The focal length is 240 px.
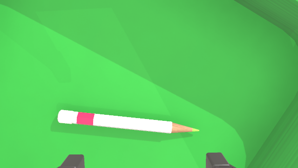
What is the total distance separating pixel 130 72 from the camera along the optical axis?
0.636 feet

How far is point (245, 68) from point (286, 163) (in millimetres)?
77

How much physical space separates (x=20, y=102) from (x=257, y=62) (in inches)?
7.55

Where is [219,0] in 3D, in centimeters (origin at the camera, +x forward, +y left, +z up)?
(18.5, -5.3, 6.3)

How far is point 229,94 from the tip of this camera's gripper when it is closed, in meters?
0.096

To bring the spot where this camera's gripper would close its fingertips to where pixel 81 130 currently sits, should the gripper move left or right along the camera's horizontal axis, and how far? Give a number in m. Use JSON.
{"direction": "left", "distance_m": 0.054}

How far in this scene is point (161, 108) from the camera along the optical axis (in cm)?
20.1

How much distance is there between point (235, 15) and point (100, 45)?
0.349 feet

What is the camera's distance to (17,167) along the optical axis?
20.7 cm

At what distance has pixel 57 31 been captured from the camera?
0.607ft

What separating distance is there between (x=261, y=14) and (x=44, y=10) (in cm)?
16.2

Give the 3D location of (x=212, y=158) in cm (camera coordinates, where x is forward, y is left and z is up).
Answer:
(13.5, -3.5, -4.1)

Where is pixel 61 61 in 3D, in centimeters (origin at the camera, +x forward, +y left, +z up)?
(19.0, 6.8, 1.8)

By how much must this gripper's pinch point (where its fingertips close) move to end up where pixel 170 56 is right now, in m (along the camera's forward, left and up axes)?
(0.048, -0.019, 0.068)

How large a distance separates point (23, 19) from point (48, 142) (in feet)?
0.326

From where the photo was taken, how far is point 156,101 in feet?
0.656

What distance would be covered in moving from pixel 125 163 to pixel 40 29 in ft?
0.421

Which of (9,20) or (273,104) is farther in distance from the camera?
(273,104)

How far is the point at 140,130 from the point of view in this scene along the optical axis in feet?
0.642

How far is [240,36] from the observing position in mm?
191

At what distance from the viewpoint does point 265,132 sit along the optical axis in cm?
20.9

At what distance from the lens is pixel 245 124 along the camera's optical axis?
0.679 ft
